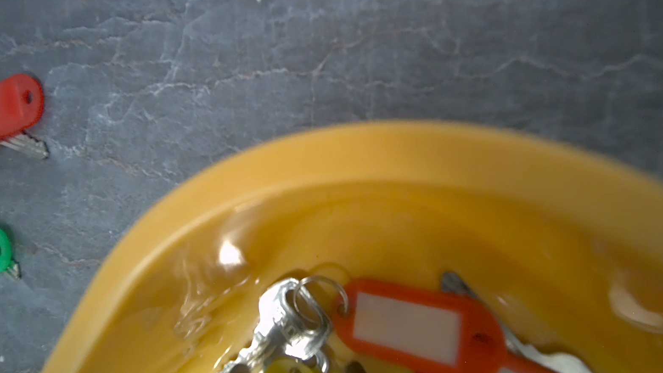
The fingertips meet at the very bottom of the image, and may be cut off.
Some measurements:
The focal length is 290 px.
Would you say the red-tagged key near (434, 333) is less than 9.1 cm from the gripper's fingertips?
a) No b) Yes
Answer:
b) Yes
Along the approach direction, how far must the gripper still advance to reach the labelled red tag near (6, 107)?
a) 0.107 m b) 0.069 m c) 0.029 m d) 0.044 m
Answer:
b) 0.069 m
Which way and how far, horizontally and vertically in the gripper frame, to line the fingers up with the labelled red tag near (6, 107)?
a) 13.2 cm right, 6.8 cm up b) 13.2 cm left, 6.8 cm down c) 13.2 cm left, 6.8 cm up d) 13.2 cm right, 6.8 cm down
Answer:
c) 13.2 cm left, 6.8 cm up
